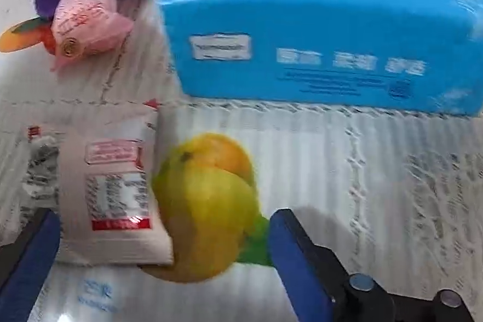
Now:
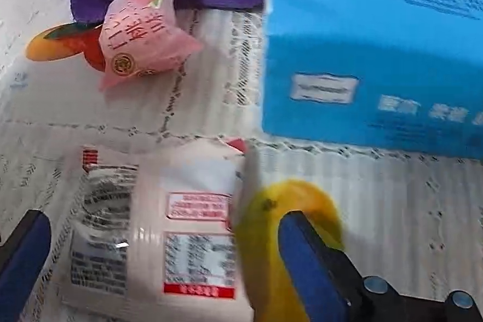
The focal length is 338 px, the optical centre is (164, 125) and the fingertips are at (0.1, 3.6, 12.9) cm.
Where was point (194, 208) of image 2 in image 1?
[108, 153]
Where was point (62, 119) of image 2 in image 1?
[23, 98]
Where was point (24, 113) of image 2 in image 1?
out of view
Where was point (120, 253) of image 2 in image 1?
[55, 201]
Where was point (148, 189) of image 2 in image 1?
[75, 145]
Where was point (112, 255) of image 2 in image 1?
[49, 204]
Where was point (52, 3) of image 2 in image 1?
[22, 1]
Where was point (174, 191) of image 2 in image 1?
[92, 143]
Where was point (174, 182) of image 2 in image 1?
[96, 136]
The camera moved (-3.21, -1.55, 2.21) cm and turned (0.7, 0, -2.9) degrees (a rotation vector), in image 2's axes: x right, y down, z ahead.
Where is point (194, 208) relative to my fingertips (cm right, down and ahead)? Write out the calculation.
Match in image 1: (108, 153)
Lens distortion: small
With the camera's turn undone = (108, 153) rotated by (-0.7, 0, 2.9) degrees = (106, 154)
Shift in x = 106 - 194 = -88 px
Pixels from centre = 106 - 164 = -58 px
Depth = (focal length × move right - pixels from centre × move ahead) / shift = (338 × (-3.21) - (-58) × 2.21) / (-88) = (-1084.98 - (-128.18)) / (-88) = -956.8 / (-88) = 10.9 cm
Right of the camera = (x - centre x) × depth / focal length = (194 - 164) × 10.9 / 338 = 1.0 cm
Down from the camera = (y - centre y) × depth / focal length = (208 - 125) × 10.9 / 338 = 2.7 cm
From the fingertips = (right, down, depth) - fingertips = (1.0, 2.7, 10.9) - (0.1, 3.6, 12.9) = (0.9, -0.9, -2.0) cm
Would closing now pinch that exact spot? maybe
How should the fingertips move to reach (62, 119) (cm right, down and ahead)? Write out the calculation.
Match in image 1: (23, 98)
Lens distortion: too large to triangulate
Depth ≈ 17.2 cm
Right of the camera = (x - centre x) × depth / focal length = (62 - 164) × 17.2 / 338 = -5.2 cm
Down from the camera = (y - centre y) × depth / focal length = (119 - 125) × 17.2 / 338 = -0.3 cm
From the fingertips = (right, down, depth) - fingertips = (-5.2, -0.3, 17.2) - (0.1, 3.6, 12.9) = (-5.3, -3.9, 4.3) cm
Would closing now pinch that exact spot? no
